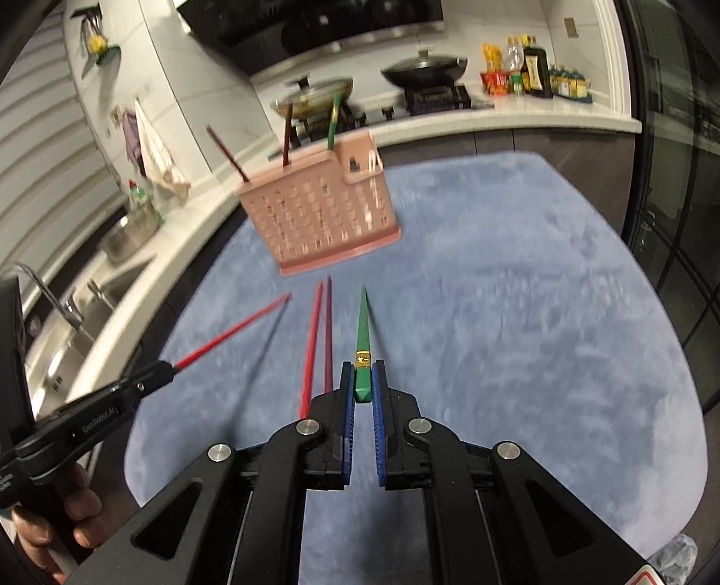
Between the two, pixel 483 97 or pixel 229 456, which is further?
pixel 483 97

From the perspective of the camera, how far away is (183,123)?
2.232 ft

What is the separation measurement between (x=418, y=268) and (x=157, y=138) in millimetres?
984

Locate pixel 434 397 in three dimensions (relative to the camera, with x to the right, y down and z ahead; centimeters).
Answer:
(6.2, 8.7, 22.1)

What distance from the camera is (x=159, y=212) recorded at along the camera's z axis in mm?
920

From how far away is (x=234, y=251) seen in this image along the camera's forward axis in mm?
543

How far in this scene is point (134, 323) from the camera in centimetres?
39.3

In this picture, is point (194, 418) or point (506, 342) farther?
point (194, 418)

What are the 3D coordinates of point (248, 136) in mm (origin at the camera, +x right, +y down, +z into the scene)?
(-482, -672, 1029)

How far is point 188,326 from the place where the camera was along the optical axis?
1.355 feet

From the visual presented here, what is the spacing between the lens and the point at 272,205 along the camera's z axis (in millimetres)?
338

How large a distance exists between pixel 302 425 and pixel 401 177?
0.55 meters

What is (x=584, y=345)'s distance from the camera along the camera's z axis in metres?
0.20

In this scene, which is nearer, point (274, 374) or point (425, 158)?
point (274, 374)

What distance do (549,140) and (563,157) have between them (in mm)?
78

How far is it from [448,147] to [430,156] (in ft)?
0.20

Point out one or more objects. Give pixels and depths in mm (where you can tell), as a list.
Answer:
- green chopstick (363,328)
- holder (324,222): 363 mm

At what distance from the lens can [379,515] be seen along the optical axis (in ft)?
0.53
